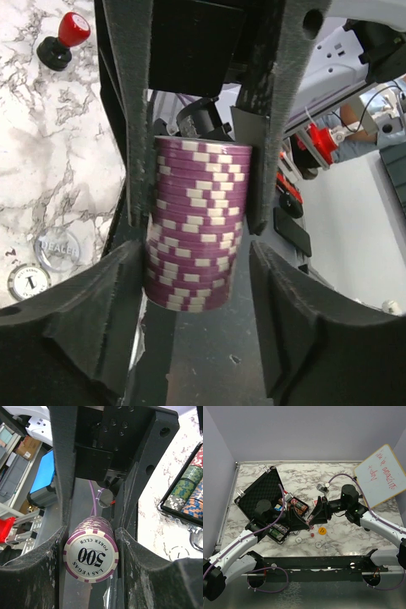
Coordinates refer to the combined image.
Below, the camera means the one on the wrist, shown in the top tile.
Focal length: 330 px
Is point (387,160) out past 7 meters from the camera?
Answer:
No
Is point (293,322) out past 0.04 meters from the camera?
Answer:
Yes
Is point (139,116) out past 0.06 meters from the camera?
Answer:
Yes
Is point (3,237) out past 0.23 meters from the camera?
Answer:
Yes
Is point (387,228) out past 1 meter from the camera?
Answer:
Yes
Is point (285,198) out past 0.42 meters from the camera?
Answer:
Yes
